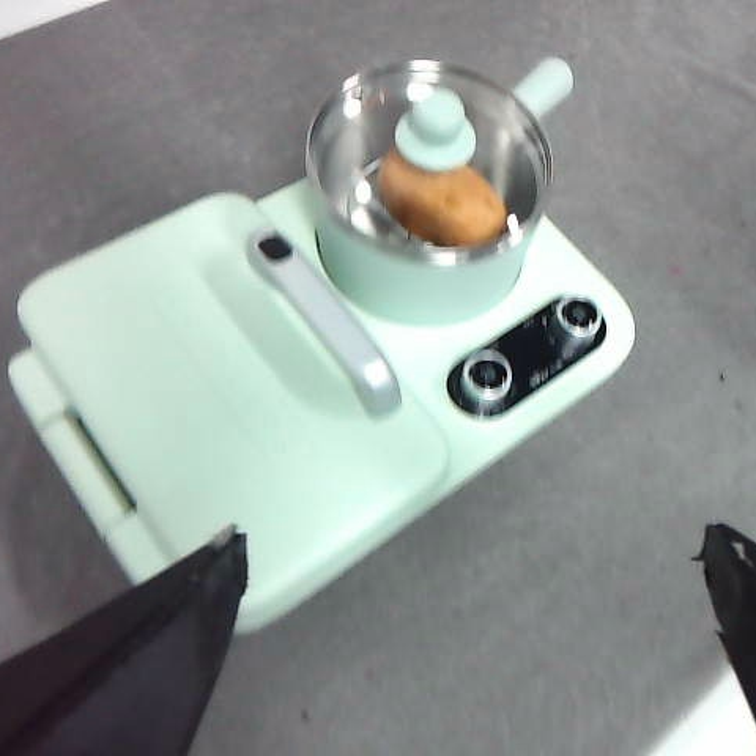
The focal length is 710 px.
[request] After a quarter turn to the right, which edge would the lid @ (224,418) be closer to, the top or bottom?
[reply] top
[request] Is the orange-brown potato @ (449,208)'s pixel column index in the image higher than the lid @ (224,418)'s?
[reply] yes
